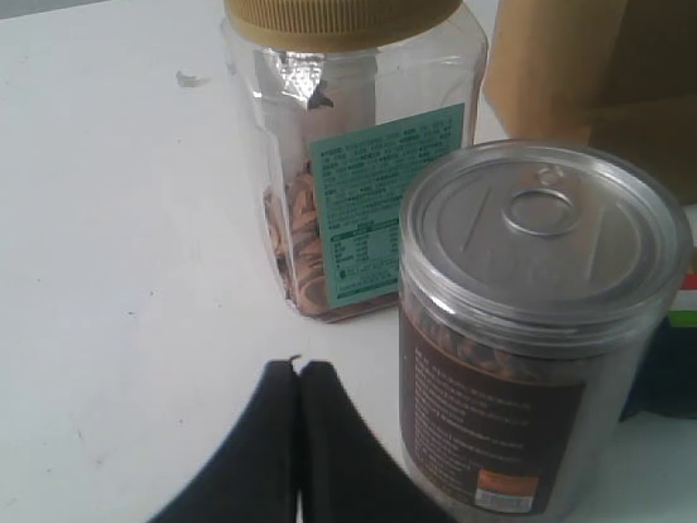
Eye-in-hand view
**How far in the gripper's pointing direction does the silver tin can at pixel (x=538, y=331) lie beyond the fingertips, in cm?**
approx. 3.5 cm

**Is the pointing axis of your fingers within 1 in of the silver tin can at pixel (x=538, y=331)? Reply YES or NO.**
NO

